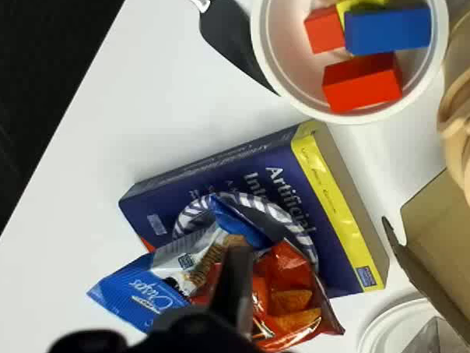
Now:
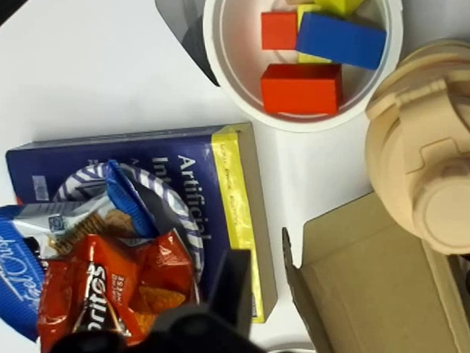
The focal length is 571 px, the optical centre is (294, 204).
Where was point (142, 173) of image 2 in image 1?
[241, 196]
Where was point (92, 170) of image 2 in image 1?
[198, 204]
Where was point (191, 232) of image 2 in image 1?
[298, 234]
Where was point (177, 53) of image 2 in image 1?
[234, 73]
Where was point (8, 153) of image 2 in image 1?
[120, 202]
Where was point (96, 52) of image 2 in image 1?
[163, 93]
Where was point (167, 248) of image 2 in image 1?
[283, 254]
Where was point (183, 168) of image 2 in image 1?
[273, 177]
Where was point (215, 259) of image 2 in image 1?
[324, 245]
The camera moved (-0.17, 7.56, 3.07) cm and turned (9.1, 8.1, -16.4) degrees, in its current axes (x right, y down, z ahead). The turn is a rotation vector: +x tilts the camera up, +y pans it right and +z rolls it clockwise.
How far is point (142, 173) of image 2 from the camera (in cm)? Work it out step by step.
Match in image 1: (241, 196)
Lens distortion: small
With the camera's turn undone = (241, 196) rotated by (-9.1, -8.1, 16.4) degrees = (150, 260)
Parallax in y = 260 - 173 = 87 px
Pixels from centre = 260 - 204 = 56 px
Depth = (focal length * move down - pixels from centre * move ahead) / parallax = (571 * 7.56 - 56 * 3.07) / 87 = (4316.76 - 171.92) / 87 = 4144.84 / 87 = 47.6 cm
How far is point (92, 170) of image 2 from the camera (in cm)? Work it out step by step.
Match in image 1: (198, 204)
Lens distortion: small
With the camera's turn undone = (198, 204) rotated by (-9.1, -8.1, 16.4) degrees = (103, 256)
Parallax in y = 256 - 170 = 86 px
Pixels from centre = 256 - 204 = 52 px
Depth = (focal length * move down - pixels from centre * move ahead) / parallax = (571 * 7.56 - 52 * 3.07) / 86 = (4316.76 - 159.64) / 86 = 4157.12 / 86 = 48.3 cm
